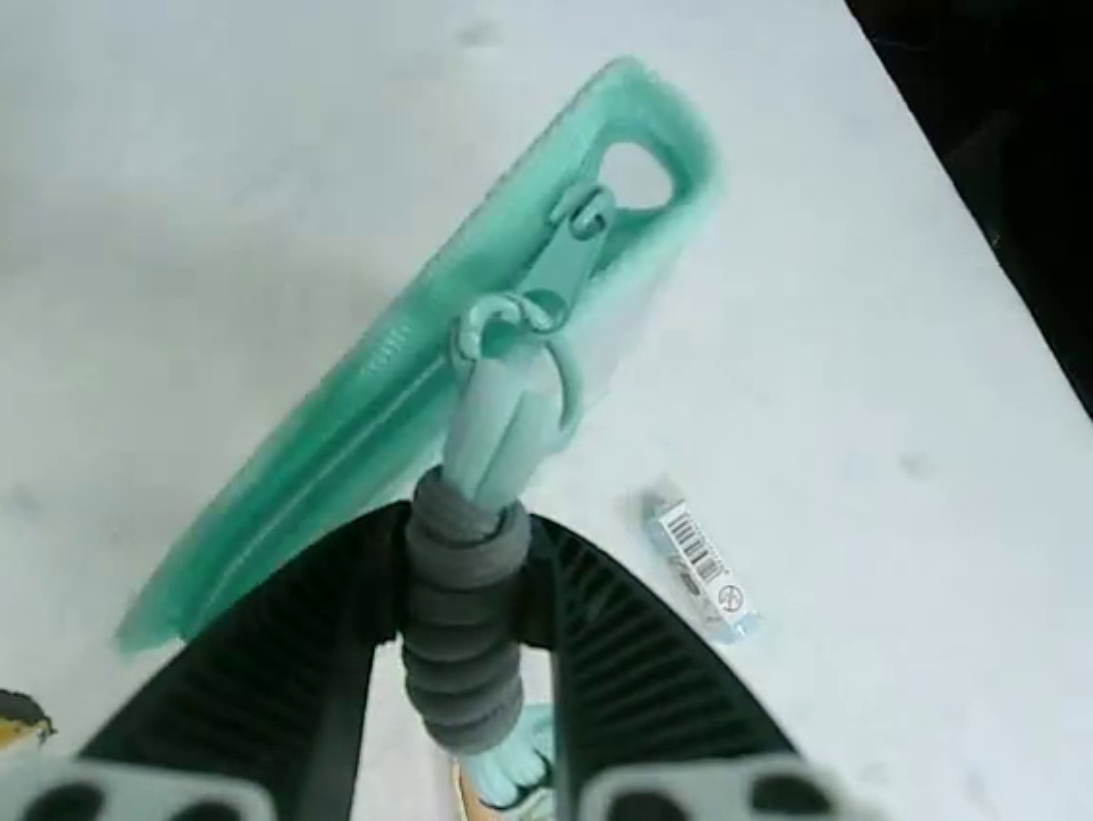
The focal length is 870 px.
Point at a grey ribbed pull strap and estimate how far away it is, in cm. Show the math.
Position in the image: (464, 545)
Edge pixels: (408, 610), (510, 615)
Apparent size = sqrt((510 - 408)**2 + (615 - 610)**2) = 102 px
True size ~ 1.4 cm
Depth = focal length * true size / apparent size = 870 * 1.4 / 102 = 11.9 cm
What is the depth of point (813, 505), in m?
0.37
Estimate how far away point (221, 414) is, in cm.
32.0
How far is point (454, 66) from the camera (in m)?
0.38
